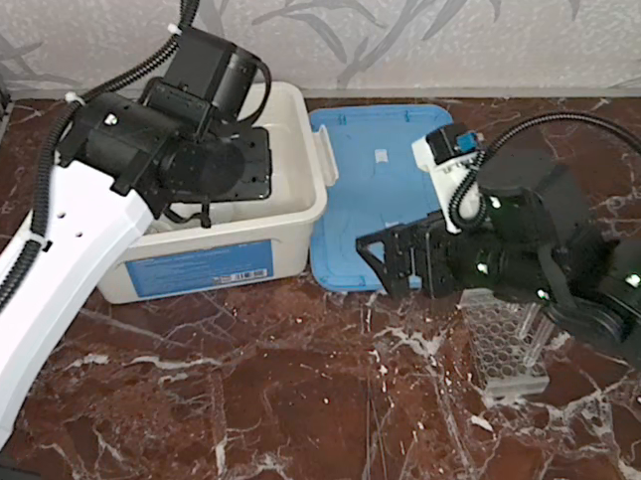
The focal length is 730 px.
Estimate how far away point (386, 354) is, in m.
0.944
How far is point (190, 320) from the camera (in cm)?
97.4
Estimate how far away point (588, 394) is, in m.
0.912
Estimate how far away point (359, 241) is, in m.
0.709
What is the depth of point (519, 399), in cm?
90.7
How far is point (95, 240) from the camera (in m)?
0.469
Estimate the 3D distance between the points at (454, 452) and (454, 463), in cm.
1.3
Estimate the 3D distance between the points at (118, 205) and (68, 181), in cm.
3.9
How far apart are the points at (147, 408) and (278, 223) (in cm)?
28.1
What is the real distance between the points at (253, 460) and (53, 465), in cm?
23.7
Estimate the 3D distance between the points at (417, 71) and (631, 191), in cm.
39.1
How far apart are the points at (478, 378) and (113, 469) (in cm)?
45.4
